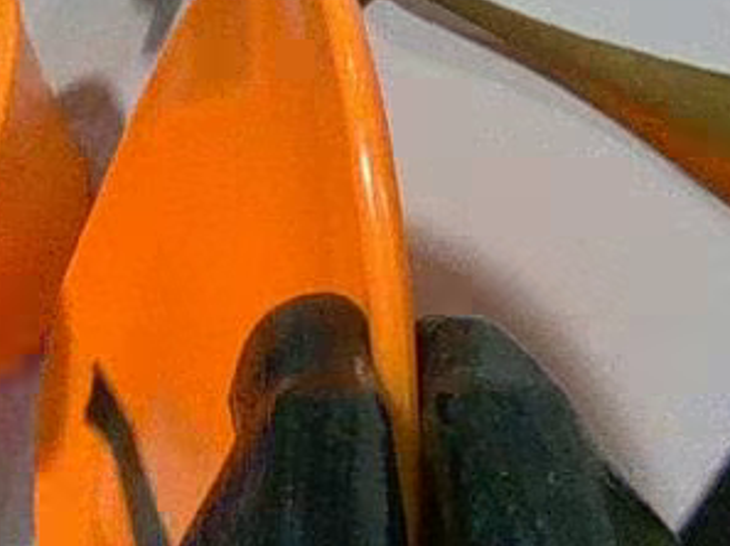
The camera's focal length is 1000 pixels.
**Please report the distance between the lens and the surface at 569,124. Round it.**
From the viewpoint of this photo, the surface at 569,124 is 0.16 m away.

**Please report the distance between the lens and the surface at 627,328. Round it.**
From the viewpoint of this photo, the surface at 627,328 is 0.15 m away.

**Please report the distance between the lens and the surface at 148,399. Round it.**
From the viewpoint of this photo, the surface at 148,399 is 0.22 m away.

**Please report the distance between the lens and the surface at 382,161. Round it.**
From the viewpoint of this photo, the surface at 382,161 is 0.09 m away.

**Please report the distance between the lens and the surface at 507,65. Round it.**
From the viewpoint of this photo, the surface at 507,65 is 0.18 m away.

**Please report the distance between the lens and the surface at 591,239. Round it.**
From the viewpoint of this photo, the surface at 591,239 is 0.15 m away.

